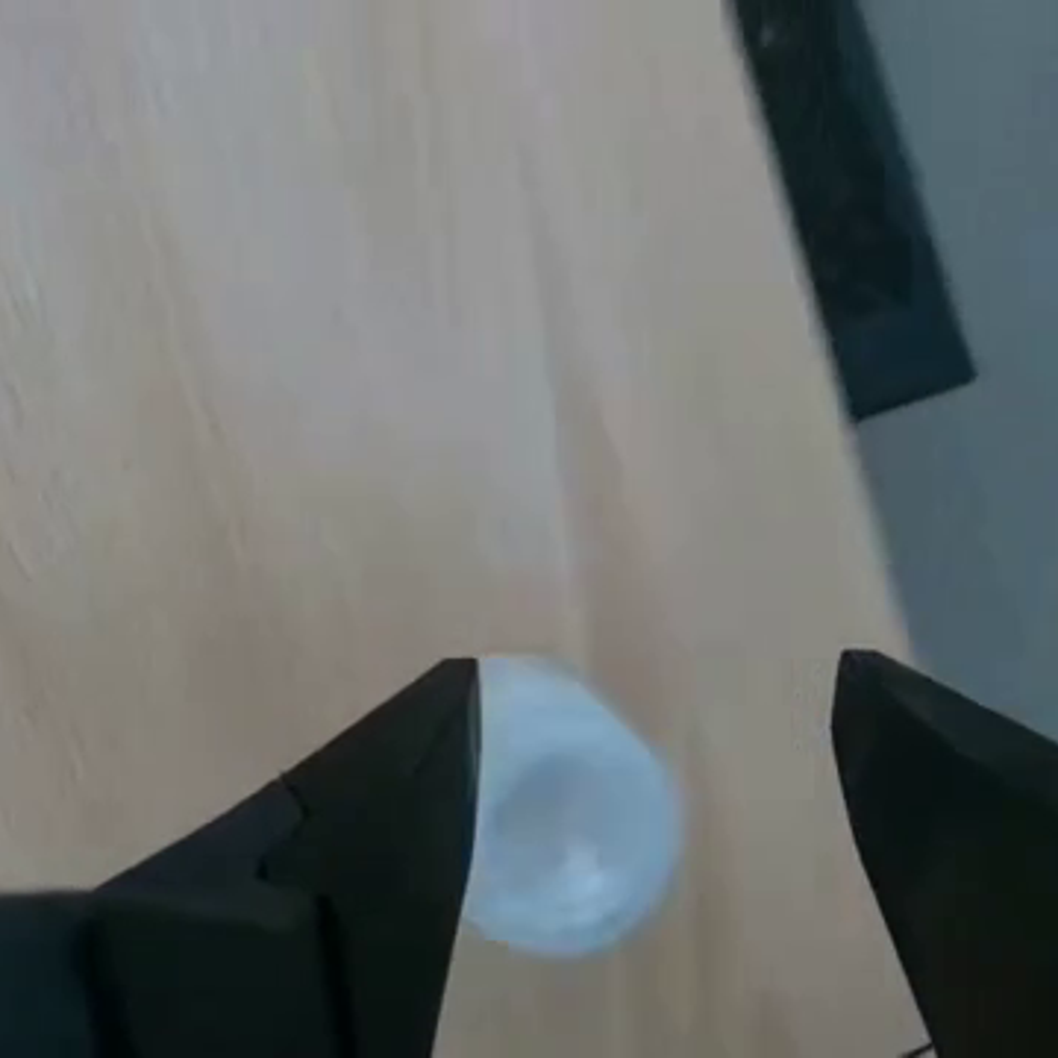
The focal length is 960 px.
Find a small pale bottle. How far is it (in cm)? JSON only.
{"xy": [562, 806], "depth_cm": 17.8}
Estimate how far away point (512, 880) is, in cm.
17.5
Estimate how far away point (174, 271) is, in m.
0.172
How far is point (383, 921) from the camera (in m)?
0.069
